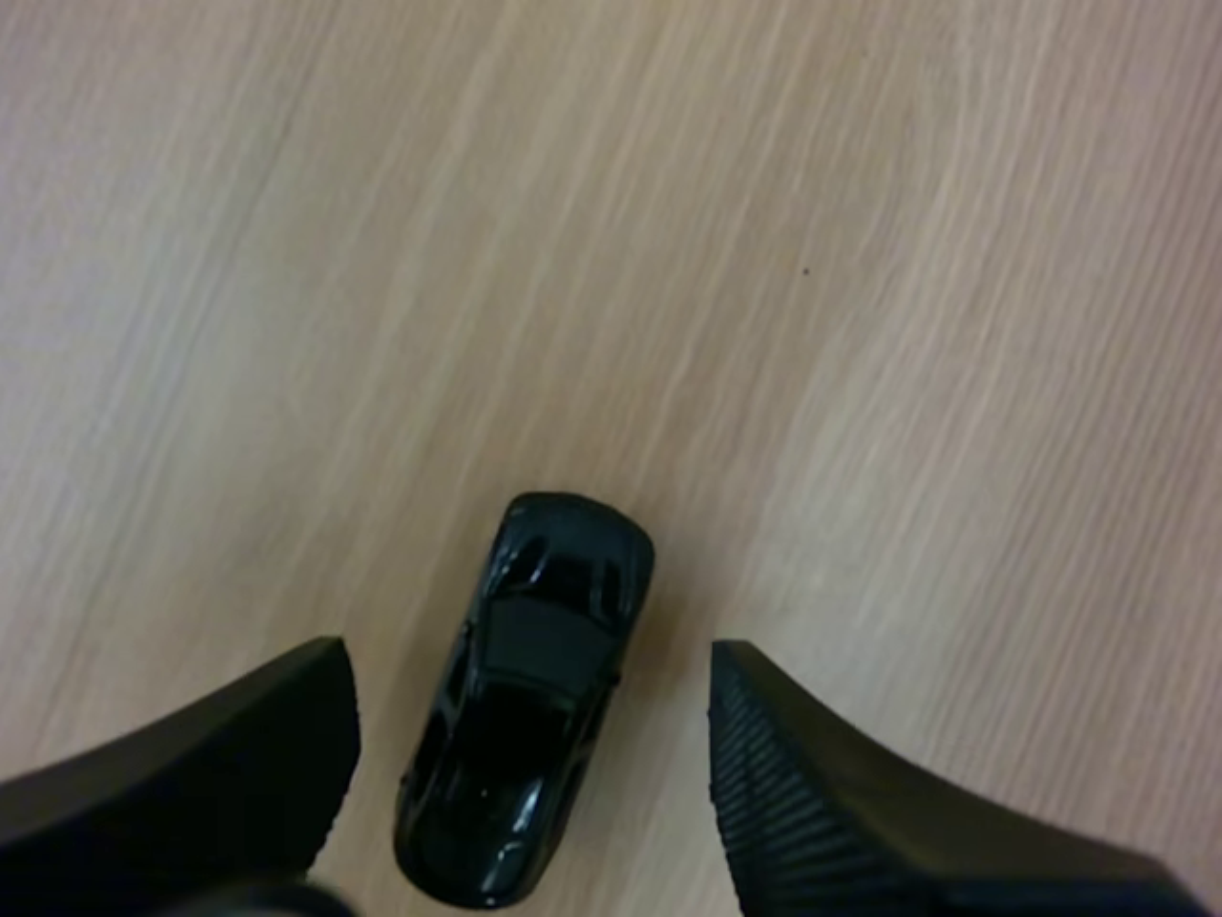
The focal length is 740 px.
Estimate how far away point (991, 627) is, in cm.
14.6
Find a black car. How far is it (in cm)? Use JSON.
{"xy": [526, 734], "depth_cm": 11.5}
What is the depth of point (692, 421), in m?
0.141
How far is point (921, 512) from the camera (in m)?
0.144
